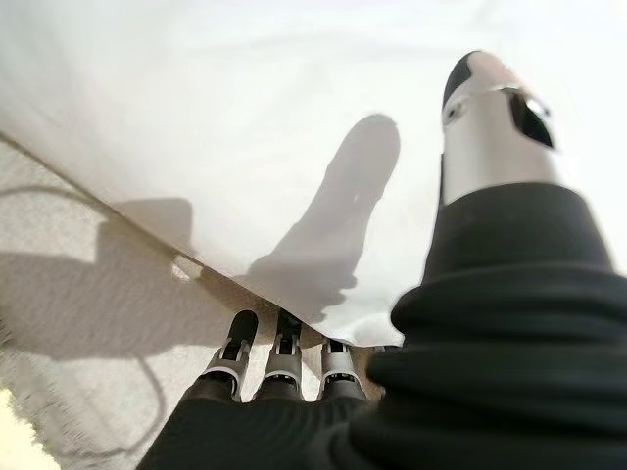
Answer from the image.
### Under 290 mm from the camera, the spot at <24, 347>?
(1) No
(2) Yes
(2) Yes

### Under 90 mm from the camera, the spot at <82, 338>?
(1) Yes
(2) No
(2) No

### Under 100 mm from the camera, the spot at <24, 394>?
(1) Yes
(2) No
(2) No

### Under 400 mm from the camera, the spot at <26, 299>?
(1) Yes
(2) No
(1) Yes

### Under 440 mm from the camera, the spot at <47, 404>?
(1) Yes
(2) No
(1) Yes

